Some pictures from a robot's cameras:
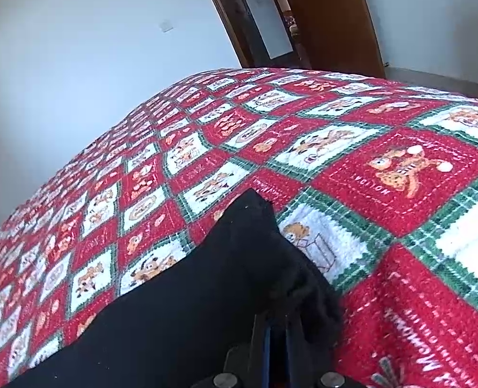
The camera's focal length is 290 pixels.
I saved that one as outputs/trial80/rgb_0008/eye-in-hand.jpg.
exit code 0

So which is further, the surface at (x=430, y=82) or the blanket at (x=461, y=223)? The surface at (x=430, y=82).
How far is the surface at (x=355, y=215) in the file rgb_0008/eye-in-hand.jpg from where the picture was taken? ~14.7 cm.
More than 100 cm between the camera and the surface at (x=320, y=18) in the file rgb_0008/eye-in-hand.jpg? Yes.
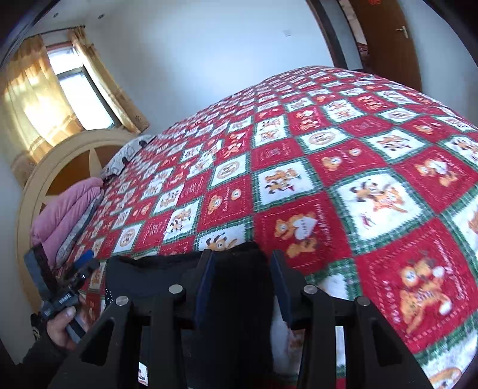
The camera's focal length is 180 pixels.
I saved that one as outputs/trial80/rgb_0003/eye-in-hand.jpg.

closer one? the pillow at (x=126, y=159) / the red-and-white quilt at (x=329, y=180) The red-and-white quilt.
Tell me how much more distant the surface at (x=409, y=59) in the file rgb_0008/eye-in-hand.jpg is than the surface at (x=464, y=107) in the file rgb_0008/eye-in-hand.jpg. ~155.2 cm.
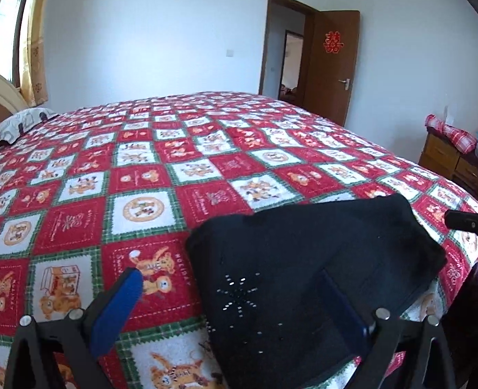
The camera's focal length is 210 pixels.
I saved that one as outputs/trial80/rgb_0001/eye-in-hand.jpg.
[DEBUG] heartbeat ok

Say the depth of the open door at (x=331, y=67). ~219.3 cm.
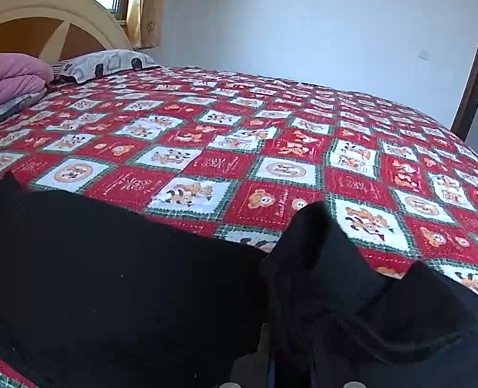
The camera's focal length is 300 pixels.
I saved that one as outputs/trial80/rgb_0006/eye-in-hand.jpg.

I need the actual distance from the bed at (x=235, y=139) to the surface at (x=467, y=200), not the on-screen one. ~42.2 cm.
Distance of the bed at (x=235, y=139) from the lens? ~50.0 cm.
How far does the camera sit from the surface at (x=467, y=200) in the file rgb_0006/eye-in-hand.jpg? ~40.9 cm.
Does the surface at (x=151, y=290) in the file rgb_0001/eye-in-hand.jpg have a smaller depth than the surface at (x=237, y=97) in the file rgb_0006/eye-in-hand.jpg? Yes.
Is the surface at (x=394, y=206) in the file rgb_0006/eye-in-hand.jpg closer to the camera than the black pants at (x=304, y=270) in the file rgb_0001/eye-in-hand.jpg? No.
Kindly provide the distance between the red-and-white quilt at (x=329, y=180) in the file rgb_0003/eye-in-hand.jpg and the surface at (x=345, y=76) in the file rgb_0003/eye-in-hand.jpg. ~70.7 cm.
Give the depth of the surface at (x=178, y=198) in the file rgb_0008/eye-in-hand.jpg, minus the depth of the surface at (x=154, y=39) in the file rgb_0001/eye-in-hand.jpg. -126.2 cm.
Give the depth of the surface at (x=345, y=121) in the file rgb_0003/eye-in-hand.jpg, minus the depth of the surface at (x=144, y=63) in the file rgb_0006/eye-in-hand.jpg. -107.2 cm.
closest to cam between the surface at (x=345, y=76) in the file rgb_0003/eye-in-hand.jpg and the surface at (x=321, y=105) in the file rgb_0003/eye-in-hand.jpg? The surface at (x=321, y=105) in the file rgb_0003/eye-in-hand.jpg.
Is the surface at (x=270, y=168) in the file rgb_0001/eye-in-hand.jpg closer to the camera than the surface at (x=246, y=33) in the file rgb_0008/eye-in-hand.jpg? Yes.
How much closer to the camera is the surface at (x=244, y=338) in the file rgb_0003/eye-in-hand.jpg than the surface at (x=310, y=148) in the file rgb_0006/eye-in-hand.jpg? 35.0 cm.
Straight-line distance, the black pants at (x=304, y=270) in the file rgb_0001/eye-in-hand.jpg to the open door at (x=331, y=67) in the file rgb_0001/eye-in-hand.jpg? ~291.7 cm.
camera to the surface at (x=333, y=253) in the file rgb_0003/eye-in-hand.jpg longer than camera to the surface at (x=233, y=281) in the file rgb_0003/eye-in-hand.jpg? No.
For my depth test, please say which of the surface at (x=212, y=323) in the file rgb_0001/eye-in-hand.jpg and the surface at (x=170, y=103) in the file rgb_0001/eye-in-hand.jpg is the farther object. The surface at (x=170, y=103) in the file rgb_0001/eye-in-hand.jpg.
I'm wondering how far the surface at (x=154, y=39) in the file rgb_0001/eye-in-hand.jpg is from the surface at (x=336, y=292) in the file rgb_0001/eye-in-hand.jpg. ~243.6 cm.
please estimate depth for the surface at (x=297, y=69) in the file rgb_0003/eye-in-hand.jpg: ~106.7 cm.
